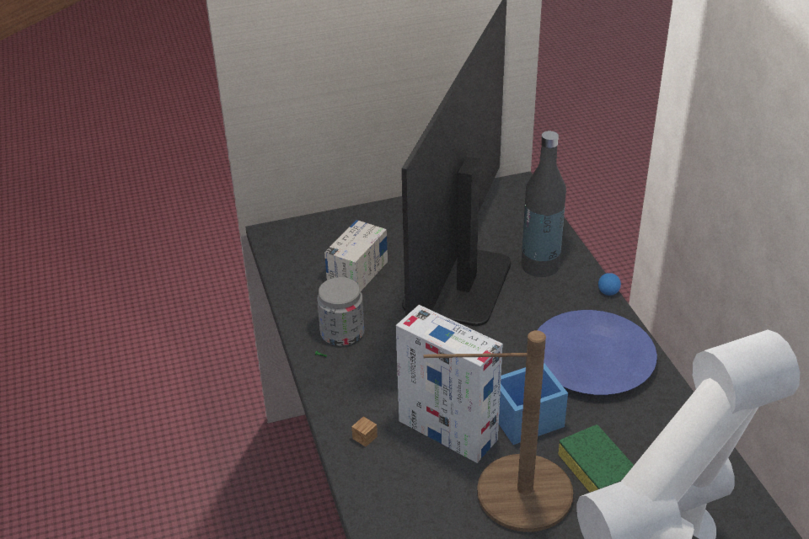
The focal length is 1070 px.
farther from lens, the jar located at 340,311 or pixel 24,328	pixel 24,328
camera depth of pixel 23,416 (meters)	2.7
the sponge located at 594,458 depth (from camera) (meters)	1.7
